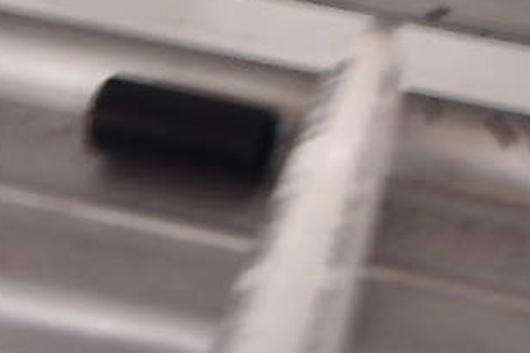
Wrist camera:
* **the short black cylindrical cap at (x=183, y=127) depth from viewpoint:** 13.9 centimeters
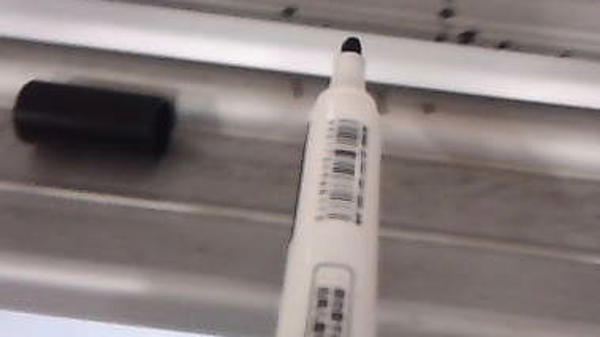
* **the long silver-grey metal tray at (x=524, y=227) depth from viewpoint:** 16.1 centimeters
